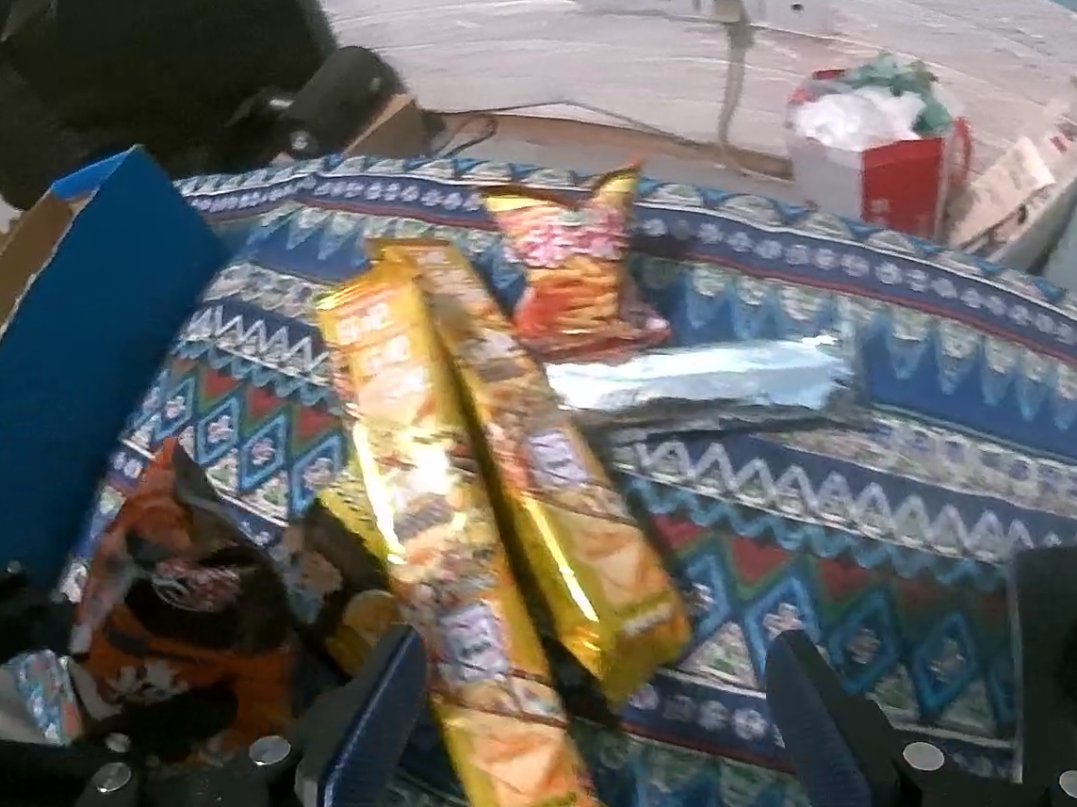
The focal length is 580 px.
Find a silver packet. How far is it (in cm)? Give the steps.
Pixel: (743, 383)
Opposite edges: (697, 345), (705, 430)
Size in the image = √((705 − 697)² + (430 − 345)²) = 85 px
Physical size ≈ 3.5 cm
Distance = focal length × physical size / size in the image = 580 × 3.5 / 85 = 23.9 cm
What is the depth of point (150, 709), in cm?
12.3
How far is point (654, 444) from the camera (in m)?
0.24
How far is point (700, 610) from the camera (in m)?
0.22
